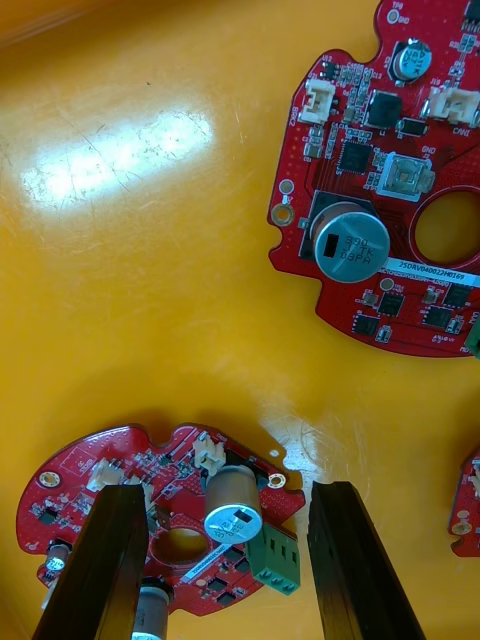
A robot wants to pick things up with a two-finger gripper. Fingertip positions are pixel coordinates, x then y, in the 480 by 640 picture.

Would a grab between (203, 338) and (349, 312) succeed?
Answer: No

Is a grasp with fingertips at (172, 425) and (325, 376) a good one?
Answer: No

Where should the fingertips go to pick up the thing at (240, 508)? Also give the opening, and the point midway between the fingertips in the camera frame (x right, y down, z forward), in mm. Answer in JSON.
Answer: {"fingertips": [[167, 495], [290, 474]], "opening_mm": 38, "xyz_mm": [-1, 53, 119]}

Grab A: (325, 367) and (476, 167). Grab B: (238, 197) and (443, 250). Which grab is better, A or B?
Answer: B

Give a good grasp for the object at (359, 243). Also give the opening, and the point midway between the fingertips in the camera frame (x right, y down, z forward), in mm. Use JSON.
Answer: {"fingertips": [[295, 305], [385, 167]], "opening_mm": 38, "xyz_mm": [26, -17, 94]}

